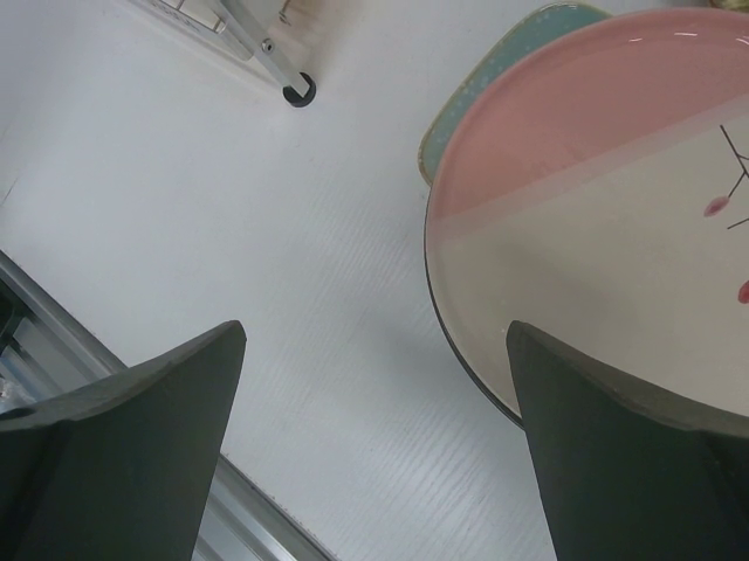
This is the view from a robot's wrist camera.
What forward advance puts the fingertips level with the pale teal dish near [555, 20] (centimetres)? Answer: 19.3
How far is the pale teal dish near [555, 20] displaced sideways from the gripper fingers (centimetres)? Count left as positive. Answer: -10.0
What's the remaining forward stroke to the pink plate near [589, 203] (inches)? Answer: 3.3
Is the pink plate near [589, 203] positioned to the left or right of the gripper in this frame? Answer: right
